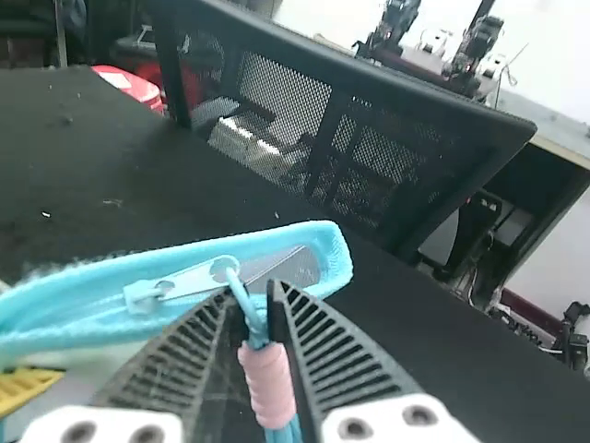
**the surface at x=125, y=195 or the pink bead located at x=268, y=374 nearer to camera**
I'd say the pink bead located at x=268, y=374.

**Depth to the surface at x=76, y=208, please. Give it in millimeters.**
About 414 mm from the camera.

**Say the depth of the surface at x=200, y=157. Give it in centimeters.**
I'd estimate 54.6 cm.

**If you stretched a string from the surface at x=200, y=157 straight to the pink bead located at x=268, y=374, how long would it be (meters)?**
Roughly 0.441 m.

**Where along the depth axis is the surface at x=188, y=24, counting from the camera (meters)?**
Its depth is about 0.503 m.

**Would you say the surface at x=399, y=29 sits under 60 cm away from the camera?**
No

